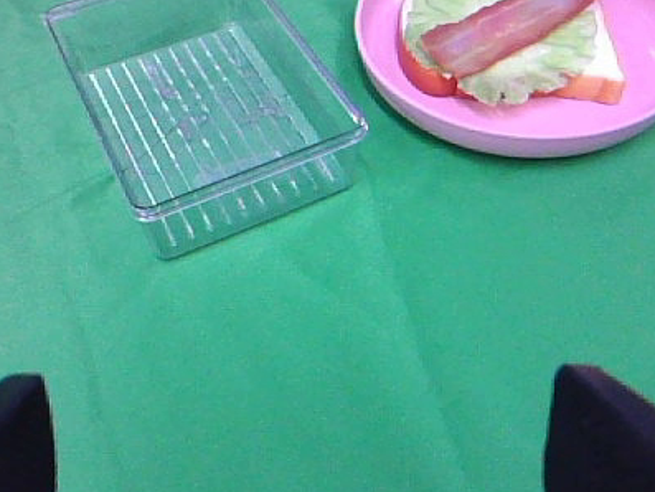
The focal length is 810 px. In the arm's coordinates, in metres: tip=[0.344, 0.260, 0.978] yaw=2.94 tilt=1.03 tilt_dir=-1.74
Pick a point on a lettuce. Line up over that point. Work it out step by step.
Lettuce: at (543, 66)
Where the gripper would land: below the image
Error right in the image ≈ 0.144 m
Error up in the image ≈ 0.324 m
Image right, in the arm's axes = (cos(yaw), sin(yaw)) = (cos(2.94), sin(2.94)) = (-0.980, 0.200)
Image up, in the arm's axes = (-sin(yaw), cos(yaw)) = (-0.200, -0.980)
Move = error right * image right + error up * image up = 0.144 * (-0.980, 0.200) + 0.324 * (-0.200, -0.980) = (-0.206, -0.289) m
Goal = tip + move = (0.344, 0.260) + (-0.206, -0.289) = (0.138, -0.029) m
Distance to move = sqrt((-0.206)^2 + (-0.289)^2) = 0.355 m
Lined up already (within 0.02 m)? 0.355 >= 0.02, so no
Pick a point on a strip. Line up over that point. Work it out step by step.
Strip: at (504, 27)
Where the gripper would land: below the image
Error right in the image ≈ 0.124 m
Error up in the image ≈ 0.354 m
Image right, in the arm's axes = (cos(yaw), sin(yaw)) = (cos(2.94), sin(2.94)) = (-0.980, 0.200)
Image up, in the arm's axes = (-sin(yaw), cos(yaw)) = (-0.200, -0.980)
Move = error right * image right + error up * image up = 0.124 * (-0.980, 0.200) + 0.354 * (-0.200, -0.980) = (-0.192, -0.322) m
Goal = tip + move = (0.344, 0.260) + (-0.192, -0.322) = (0.152, -0.062) m
Distance to move = sqrt((-0.192)^2 + (-0.322)^2) = 0.375 m
Lined up already (within 0.02 m)? 0.375 >= 0.02, so no
